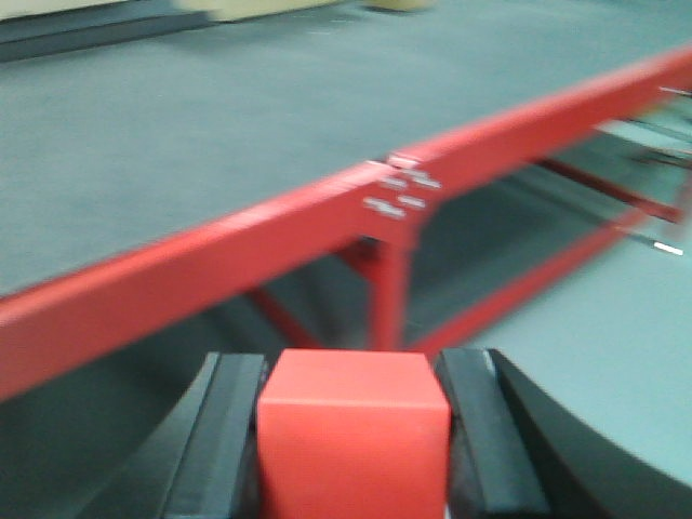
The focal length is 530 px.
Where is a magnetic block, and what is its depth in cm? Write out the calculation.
Position in the image: (354, 422)
Endpoints: (258, 434), (448, 434)
Size in the image = 448 - 258 = 190 px
Physical size ~ 3.3 cm
Depth = focal length * physical size / size in the image = 530 * 3.3 / 190 = 9.2 cm
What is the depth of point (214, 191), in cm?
69.3
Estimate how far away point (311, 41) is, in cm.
128.2
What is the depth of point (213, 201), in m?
0.67
